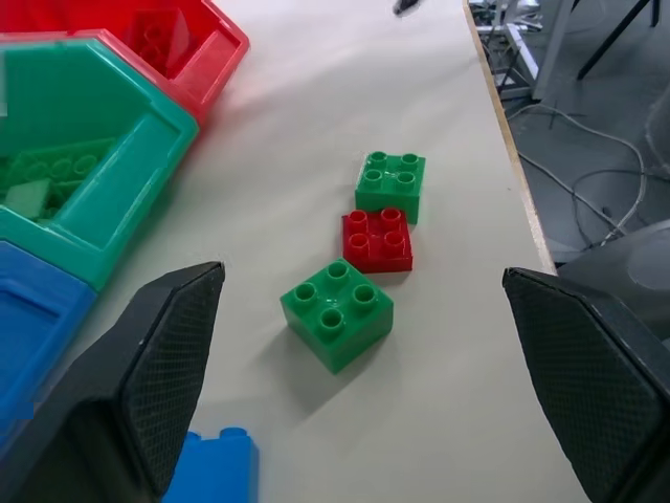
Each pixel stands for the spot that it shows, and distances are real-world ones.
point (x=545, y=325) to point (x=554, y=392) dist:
13 millimeters
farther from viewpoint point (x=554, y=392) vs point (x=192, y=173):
point (x=192, y=173)
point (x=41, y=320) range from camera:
150 millimeters
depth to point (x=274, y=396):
159 millimeters
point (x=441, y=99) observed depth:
293 millimeters
